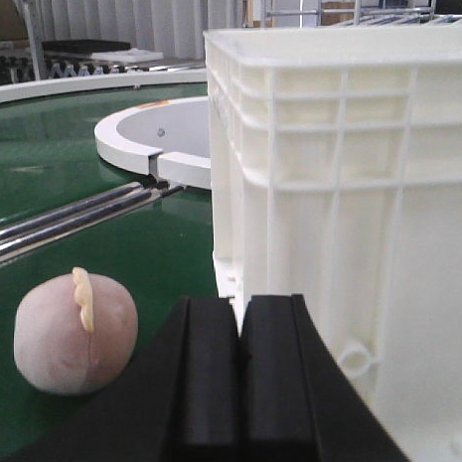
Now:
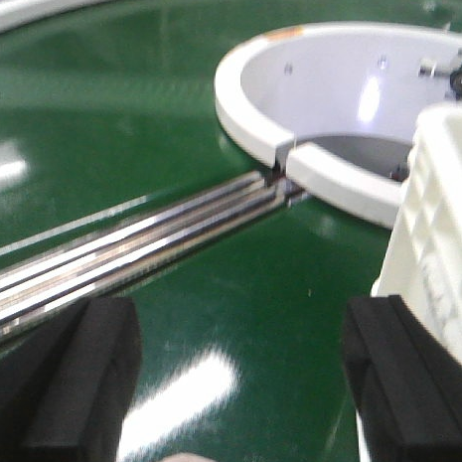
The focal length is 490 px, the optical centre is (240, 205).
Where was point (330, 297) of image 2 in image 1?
[197, 233]
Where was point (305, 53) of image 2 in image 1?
[174, 119]
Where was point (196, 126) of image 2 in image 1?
[81, 163]
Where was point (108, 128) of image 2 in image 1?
[0, 172]
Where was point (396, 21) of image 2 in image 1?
hidden
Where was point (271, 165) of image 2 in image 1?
[146, 173]
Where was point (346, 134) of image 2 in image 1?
hidden
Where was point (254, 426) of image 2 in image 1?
[138, 300]
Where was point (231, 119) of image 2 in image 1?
[110, 148]
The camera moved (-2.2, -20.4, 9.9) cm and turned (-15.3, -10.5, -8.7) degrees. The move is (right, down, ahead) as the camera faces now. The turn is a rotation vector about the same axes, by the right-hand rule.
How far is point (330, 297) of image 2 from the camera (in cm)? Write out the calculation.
Same point in image 1: (197, 233)
Lens distortion: small
With the camera's turn undone = (197, 233) rotated by (15.3, 10.5, 8.7) degrees = (294, 101)
Parallax in y = 101 − 297 = -196 px
Pixels from centre = 101 − 205 = -104 px
Depth = (focal length × move down − pixels from centre × move ahead) / parallax = (490 × (-20.4) − (-104) × 9.9) / (-196) = (-9996 − (-1029.6)) / (-196) = -8966.4 / (-196) = 45.7 cm
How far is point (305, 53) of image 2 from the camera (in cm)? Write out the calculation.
Same point in image 1: (174, 119)
Lens distortion: small
With the camera's turn undone = (174, 119) rotated by (15.3, 10.5, 8.7) degrees = (288, -28)
Parallax in y = -28 − 53 = -81 px
Pixels from centre = -28 − 205 = -233 px
Depth = (focal length × move down − pixels from centre × move ahead) / parallax = (490 × (-20.4) − (-233) × 9.9) / (-81) = (-9996 − (-2306.7)) / (-81) = -7689.3 / (-81) = 94.9 cm
